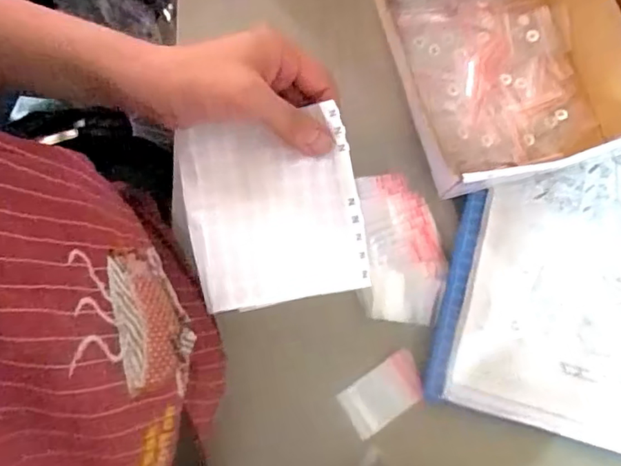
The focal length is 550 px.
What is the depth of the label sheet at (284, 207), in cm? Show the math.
Edge pixels: (236, 124), (271, 307)
Actual span: about 12.0 cm
Apparent span = sqrt((271 - 236)^2 + (307 - 124)^2) = 186 px
Distance from the camera = focal length * actual span / apparent span = 550 * 12.0 / 186 = 35.5 cm
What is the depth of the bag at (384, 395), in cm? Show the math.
Edge pixels: (348, 421), (417, 370)
Actual span: about 6.9 cm
Apparent span = sqrt((417 - 348)^2 + (421 - 370)^2) = 86 px
Distance from the camera = focal length * actual span / apparent span = 550 * 6.9 / 86 = 44.1 cm
